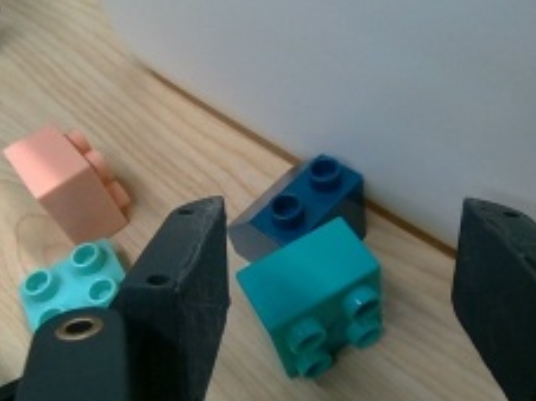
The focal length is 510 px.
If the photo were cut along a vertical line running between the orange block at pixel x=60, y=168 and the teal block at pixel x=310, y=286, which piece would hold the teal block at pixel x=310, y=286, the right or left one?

Right.

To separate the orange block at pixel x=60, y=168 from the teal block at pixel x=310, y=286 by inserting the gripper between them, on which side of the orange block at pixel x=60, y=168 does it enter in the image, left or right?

Right.

